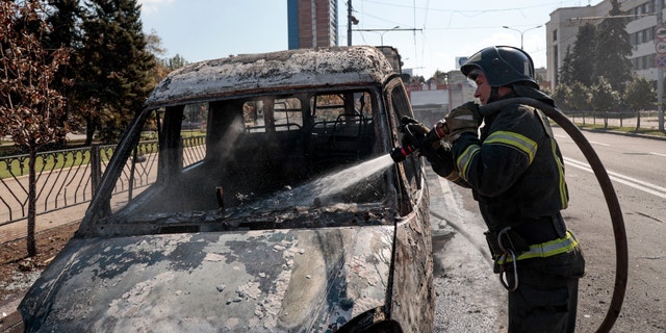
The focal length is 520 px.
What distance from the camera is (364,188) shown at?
2881 mm

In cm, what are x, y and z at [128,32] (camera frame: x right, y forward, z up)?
(-1128, 2886, 738)

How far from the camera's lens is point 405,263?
227 centimetres

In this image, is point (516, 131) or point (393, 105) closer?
point (516, 131)

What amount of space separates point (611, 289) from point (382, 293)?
348 cm

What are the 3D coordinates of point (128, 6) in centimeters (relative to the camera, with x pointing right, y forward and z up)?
(-1188, 3039, 928)

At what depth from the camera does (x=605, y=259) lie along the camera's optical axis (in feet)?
17.8

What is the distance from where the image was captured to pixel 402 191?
103 inches

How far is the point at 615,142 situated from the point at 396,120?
67.4 feet

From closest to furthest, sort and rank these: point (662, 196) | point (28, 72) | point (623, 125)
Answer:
point (28, 72), point (662, 196), point (623, 125)

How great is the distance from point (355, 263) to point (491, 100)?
1096 millimetres

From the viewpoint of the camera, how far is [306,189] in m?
3.20

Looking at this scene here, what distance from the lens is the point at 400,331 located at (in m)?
1.97

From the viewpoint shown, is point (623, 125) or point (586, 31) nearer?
point (623, 125)

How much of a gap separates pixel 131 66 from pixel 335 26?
37.7ft

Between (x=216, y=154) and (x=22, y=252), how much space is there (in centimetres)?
388

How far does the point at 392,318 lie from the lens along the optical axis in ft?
6.35

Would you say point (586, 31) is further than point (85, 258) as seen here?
Yes

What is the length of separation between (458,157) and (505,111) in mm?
304

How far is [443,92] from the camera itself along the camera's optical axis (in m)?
22.4

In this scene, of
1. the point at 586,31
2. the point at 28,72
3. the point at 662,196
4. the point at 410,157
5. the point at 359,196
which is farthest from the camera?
the point at 586,31

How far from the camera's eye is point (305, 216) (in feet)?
8.30

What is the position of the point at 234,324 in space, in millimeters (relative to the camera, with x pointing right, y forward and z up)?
(-343, 1825, -550)
